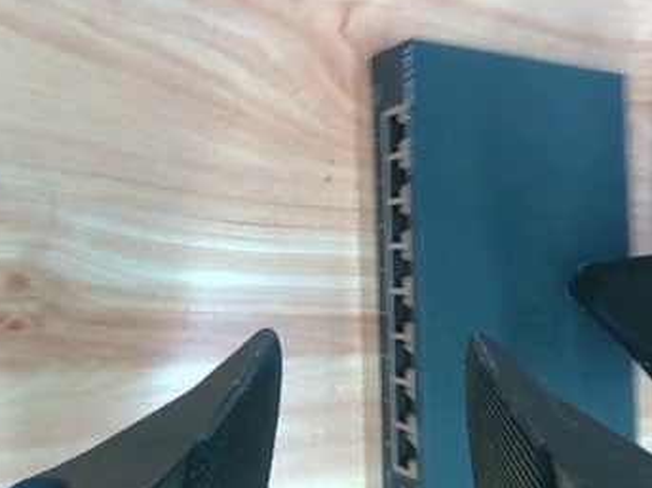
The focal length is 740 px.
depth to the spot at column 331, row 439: 23.9 cm.
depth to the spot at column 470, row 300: 23.8 cm.
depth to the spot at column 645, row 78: 31.9 cm.
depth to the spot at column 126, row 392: 21.0 cm.
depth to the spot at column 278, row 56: 23.6 cm.
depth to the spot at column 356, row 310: 24.5 cm.
